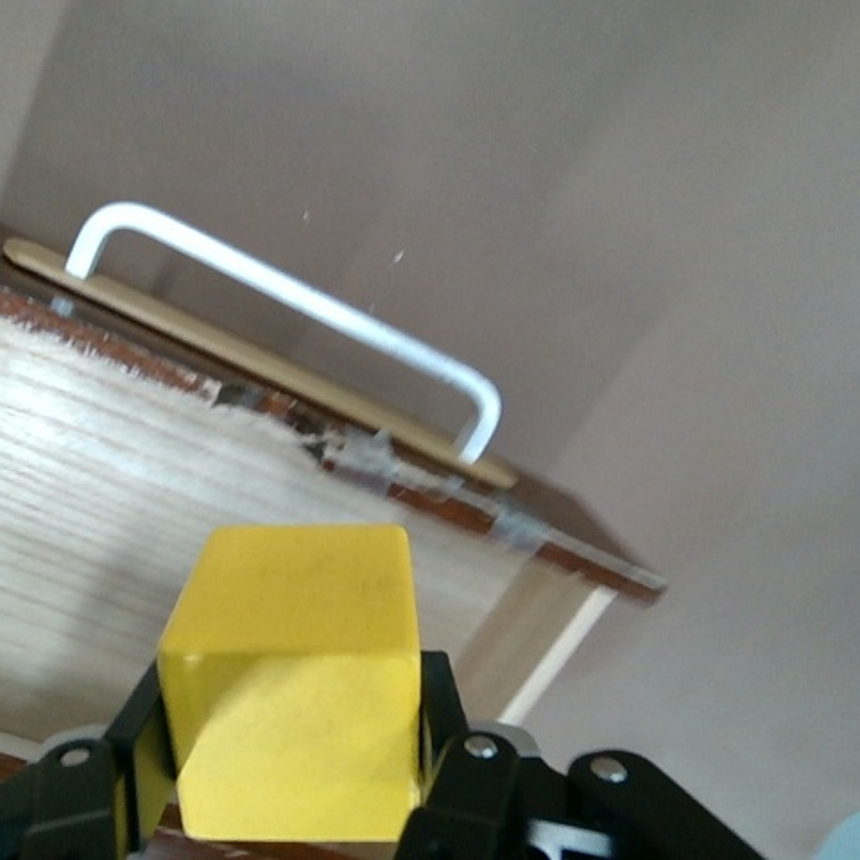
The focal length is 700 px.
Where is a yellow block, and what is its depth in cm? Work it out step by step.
Location: (291, 640)
Opposite edges: (162, 682), (418, 682)
Size in pixels = 418 - 162 = 256 px
Physical size: about 4.8 cm
Distance = focal length * physical size / size in pixels = 700 * 4.8 / 256 = 13.1 cm
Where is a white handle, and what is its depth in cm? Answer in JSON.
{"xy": [115, 215], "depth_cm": 22.7}
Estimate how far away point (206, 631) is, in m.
0.132
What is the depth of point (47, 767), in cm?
11.1
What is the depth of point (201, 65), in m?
0.336
